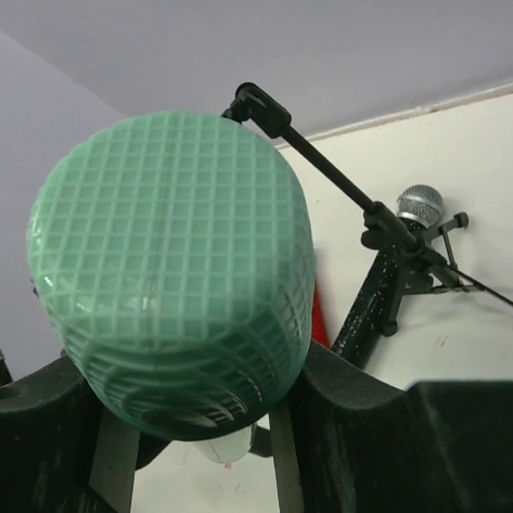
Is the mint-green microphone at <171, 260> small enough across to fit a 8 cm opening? Yes.
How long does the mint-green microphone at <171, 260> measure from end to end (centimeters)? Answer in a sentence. In the real world, the longest dimension of the mint-green microphone at <171, 260> is about 6.1 cm.
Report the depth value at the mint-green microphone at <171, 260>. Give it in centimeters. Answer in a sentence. The distance between the lens and the mint-green microphone at <171, 260> is 6.4 cm.
